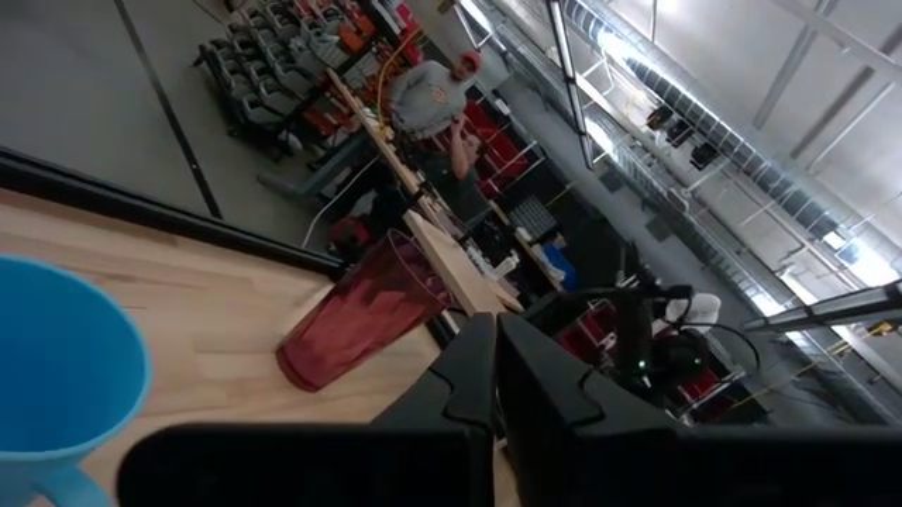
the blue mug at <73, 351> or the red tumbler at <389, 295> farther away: the red tumbler
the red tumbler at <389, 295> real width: 7.1 centimetres
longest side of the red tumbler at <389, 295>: 16.9 centimetres
